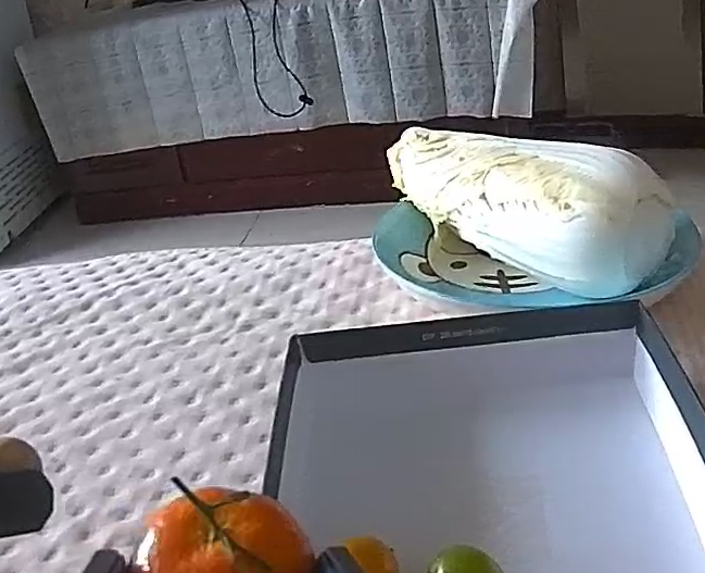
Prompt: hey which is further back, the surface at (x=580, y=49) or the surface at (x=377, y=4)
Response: The surface at (x=580, y=49).

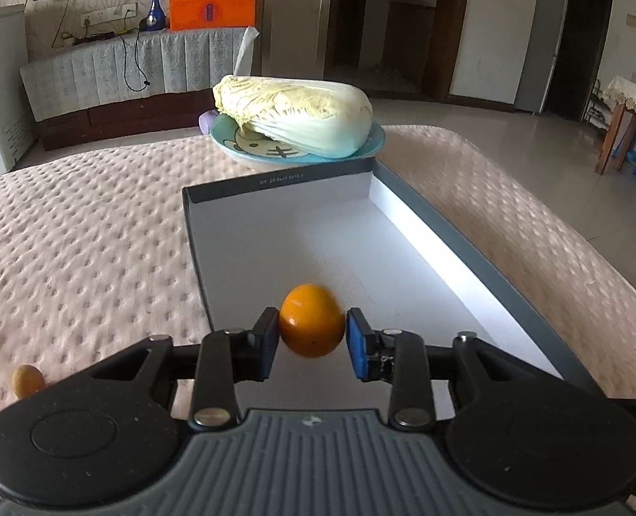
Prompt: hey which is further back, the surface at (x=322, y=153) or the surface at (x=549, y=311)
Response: The surface at (x=322, y=153).

